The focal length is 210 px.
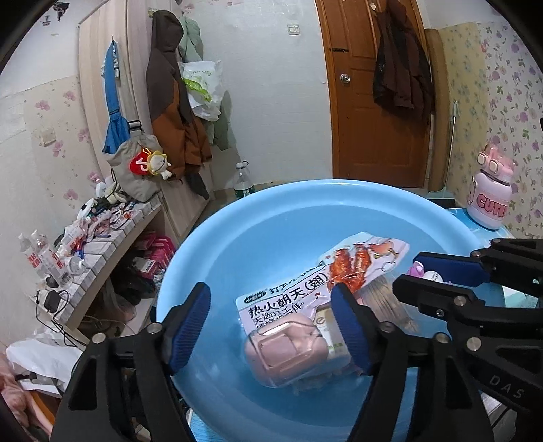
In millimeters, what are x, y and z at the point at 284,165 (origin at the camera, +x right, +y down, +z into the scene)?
(108, -506, 1573)

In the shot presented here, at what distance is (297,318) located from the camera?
0.404 ft

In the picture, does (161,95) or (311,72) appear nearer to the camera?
(161,95)

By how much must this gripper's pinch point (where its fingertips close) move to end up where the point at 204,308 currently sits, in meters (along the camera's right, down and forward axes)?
(-0.035, 0.007, -0.028)

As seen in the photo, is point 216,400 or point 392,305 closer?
point 216,400

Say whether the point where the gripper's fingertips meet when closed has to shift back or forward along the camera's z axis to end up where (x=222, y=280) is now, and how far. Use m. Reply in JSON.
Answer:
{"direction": "forward", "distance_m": 0.044}

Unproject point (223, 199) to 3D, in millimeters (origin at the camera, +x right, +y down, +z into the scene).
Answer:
(-394, -254, 1687)

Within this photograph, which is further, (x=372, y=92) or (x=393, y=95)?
(x=372, y=92)

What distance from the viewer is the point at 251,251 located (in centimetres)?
21.2

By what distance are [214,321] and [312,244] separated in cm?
14.2

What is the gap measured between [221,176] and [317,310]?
1.65 metres

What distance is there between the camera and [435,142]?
1184 mm

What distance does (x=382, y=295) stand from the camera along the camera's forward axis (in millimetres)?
141

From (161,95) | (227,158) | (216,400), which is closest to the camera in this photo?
(216,400)

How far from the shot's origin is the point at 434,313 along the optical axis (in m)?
0.08

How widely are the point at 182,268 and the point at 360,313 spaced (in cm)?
12.0

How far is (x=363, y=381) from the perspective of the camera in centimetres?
12.3

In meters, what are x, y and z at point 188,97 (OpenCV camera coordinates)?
(-0.402, -0.647, 0.810)

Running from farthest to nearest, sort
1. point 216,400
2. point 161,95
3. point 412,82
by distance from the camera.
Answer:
point 412,82
point 161,95
point 216,400

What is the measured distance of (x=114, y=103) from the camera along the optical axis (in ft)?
2.03

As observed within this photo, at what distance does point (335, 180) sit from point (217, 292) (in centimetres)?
17.5

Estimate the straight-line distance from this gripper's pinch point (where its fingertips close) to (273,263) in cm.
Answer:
9.6

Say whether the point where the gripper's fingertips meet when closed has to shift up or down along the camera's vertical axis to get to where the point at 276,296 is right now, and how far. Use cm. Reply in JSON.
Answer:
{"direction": "down", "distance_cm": 1.9}

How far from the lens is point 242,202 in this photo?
0.697 feet

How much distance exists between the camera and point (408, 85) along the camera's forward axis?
0.90 metres

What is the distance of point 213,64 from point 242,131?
61.6 cm

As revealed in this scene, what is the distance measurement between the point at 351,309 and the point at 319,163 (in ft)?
5.23
